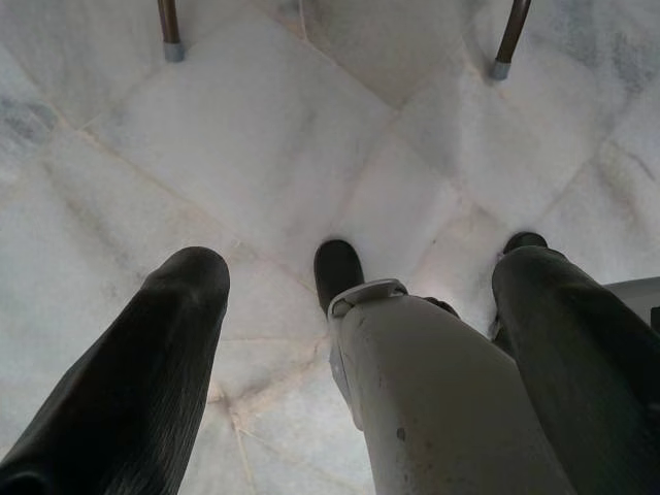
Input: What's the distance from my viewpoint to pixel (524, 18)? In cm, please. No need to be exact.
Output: 52 cm.
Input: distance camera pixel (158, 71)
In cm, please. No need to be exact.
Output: 58 cm.
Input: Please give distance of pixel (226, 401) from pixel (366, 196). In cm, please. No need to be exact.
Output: 36 cm.
